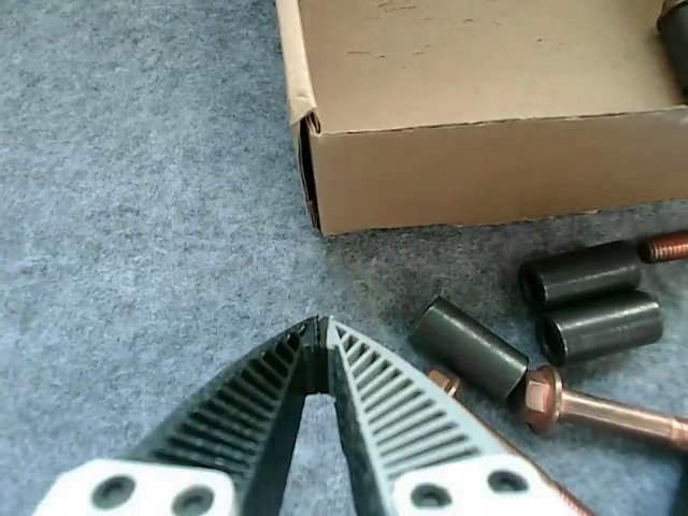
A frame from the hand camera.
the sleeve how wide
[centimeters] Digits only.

1.7

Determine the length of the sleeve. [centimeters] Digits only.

3.3

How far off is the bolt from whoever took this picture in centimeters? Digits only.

14.3

